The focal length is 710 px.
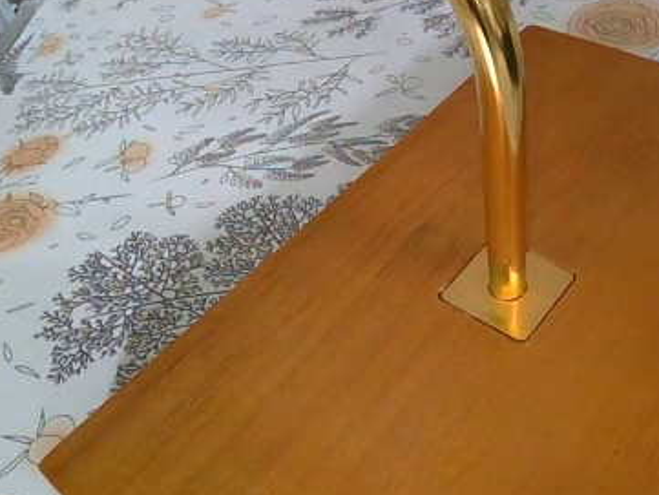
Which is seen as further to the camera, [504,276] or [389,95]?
[389,95]

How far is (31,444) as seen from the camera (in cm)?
19.5

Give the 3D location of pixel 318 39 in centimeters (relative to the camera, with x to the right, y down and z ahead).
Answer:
(-0.4, -8.8, 30.6)

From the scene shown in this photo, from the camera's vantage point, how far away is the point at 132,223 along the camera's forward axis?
24.8 cm

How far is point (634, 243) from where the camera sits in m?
0.181

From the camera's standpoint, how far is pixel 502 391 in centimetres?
15.9

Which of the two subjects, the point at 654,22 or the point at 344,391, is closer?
the point at 344,391

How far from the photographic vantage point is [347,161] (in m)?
0.248

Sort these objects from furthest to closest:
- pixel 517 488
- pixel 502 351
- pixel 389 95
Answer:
pixel 389 95 → pixel 502 351 → pixel 517 488

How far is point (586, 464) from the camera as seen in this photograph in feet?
0.475

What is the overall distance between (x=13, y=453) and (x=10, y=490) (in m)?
0.011

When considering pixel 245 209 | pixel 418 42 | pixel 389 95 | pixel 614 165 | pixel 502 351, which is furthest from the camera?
pixel 418 42

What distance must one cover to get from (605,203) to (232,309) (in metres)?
0.105

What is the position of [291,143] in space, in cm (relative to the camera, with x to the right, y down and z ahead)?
(-1.4, -3.8, 26.2)

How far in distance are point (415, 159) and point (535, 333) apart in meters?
0.071

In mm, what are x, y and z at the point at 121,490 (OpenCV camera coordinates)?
(-47, 55, 161)

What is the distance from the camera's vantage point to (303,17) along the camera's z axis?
0.320 meters

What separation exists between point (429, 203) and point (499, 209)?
0.048m

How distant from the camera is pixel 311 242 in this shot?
201 millimetres

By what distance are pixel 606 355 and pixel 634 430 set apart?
19mm

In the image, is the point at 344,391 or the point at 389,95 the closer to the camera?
the point at 344,391

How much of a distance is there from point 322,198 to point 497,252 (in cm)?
8.5

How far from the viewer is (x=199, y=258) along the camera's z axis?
23.1cm
